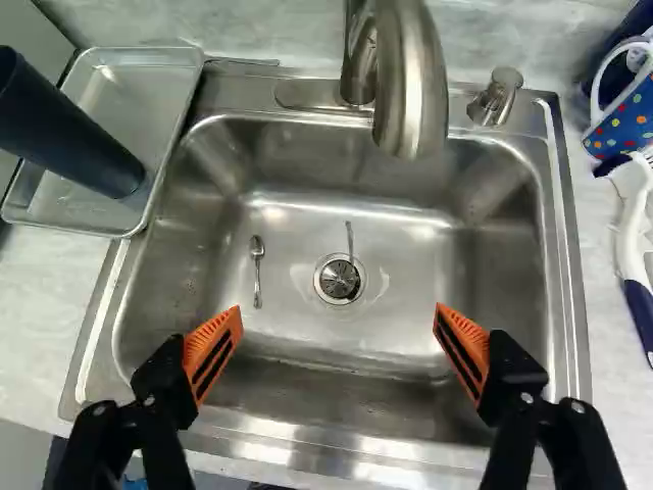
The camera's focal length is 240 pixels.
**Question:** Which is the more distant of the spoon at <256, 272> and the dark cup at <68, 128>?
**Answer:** spoon

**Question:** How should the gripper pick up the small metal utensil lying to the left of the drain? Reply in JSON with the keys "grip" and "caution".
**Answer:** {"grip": "close the fingers across the middle of the handle", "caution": "come down slowly to avoid pressing hard on the sink floor"}

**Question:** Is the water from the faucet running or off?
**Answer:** Off, no water running

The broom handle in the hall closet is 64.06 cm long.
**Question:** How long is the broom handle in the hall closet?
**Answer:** The broom handle is 64.06 cm long.

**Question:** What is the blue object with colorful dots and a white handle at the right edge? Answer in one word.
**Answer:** Mug

